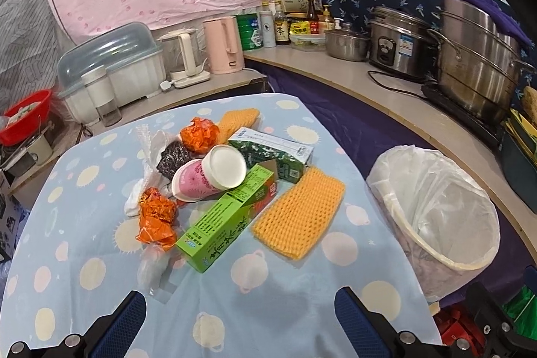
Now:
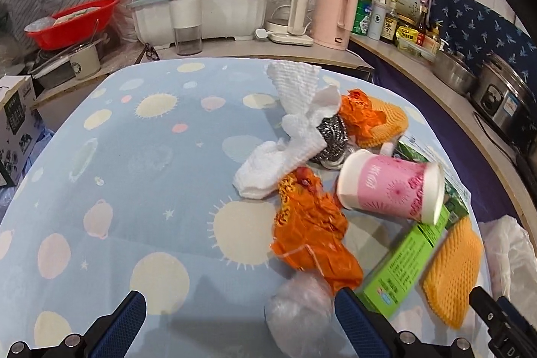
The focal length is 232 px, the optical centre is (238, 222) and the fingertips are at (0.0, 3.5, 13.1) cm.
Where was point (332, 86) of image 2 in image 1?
[159, 132]
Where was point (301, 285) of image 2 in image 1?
[148, 251]
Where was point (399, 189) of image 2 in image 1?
[193, 177]
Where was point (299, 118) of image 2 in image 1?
[146, 160]
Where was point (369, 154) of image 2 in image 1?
[190, 162]
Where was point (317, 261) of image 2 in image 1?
[149, 234]
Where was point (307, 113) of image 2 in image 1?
[151, 155]
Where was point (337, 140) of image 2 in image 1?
[178, 161]
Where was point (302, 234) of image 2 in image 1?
[143, 223]
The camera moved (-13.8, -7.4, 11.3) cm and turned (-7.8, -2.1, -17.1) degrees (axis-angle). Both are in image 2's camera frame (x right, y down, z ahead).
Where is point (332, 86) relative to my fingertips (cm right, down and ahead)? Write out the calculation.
Same point in image 1: (159, 132)
Lens distortion: too large to triangulate
Depth by eye ~ 16.9 cm
Right of the camera ~ 8.4 cm
Down from the camera ~ -12.1 cm
Offset = (right, down, depth) - fingertips = (8.4, -12.1, 16.9) - (0.0, 3.5, 13.1) = (8.4, -15.6, 3.8) cm
Between the fingers? no
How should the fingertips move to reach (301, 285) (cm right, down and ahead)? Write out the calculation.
Same point in image 1: (148, 251)
Lens distortion: too large to triangulate
Depth by eye ~ 14.4 cm
Right of the camera ~ 4.1 cm
Down from the camera ~ 4.1 cm
Offset = (right, down, depth) - fingertips = (4.1, 4.1, 14.4) - (0.0, 3.5, 13.1) = (4.1, 0.6, 1.3) cm
Between the fingers? maybe
